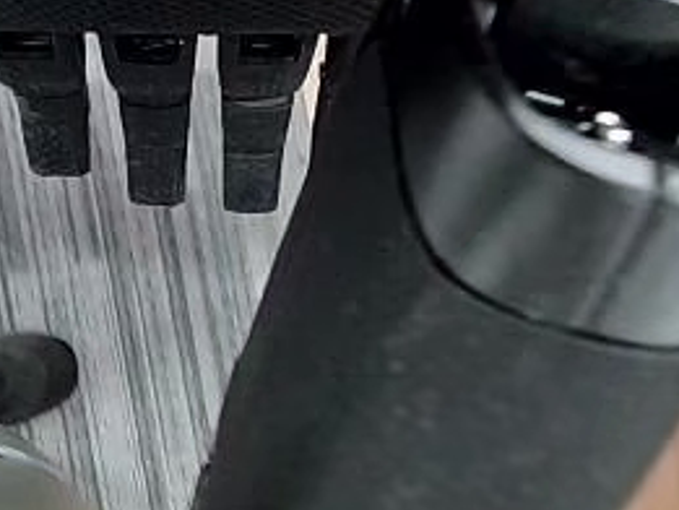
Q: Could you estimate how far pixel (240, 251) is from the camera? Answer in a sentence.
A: Pixel (240, 251) sits about 68.1 cm away.
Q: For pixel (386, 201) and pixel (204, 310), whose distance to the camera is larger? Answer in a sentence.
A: Pixel (204, 310) is farther.
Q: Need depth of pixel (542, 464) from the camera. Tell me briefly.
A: About 6.8 cm from the camera.
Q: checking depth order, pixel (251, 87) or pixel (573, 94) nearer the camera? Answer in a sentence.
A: Pixel (573, 94) is closer to the camera.
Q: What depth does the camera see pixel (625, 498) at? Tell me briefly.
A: Depth: 7.1 cm.
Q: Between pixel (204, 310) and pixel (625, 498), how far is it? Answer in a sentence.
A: The distance is about 60.7 cm.
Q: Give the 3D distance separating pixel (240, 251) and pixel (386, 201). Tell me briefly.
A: Straight line: 62.6 cm.
